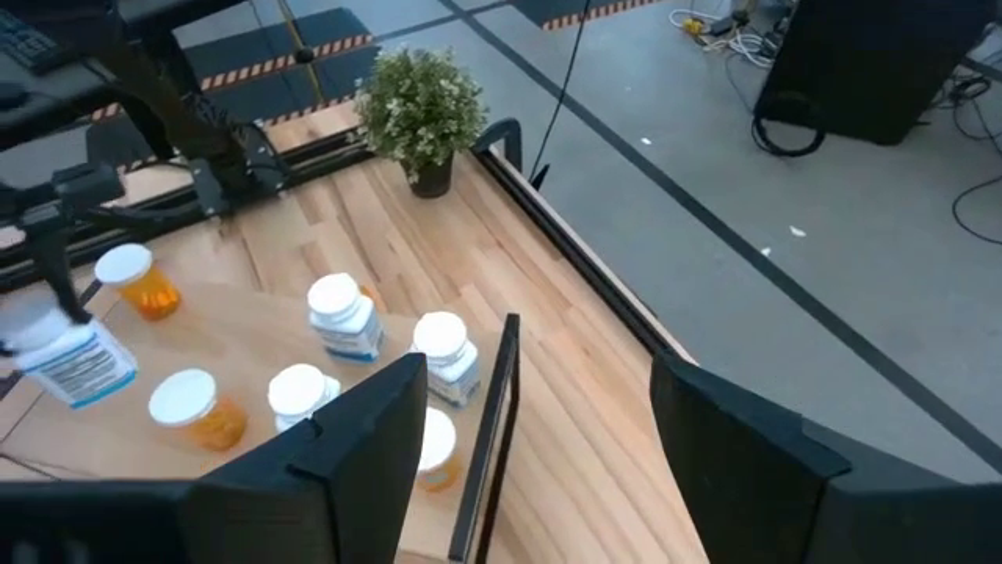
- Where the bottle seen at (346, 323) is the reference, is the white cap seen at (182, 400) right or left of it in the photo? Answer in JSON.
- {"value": "left"}
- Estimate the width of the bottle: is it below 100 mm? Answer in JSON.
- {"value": true}
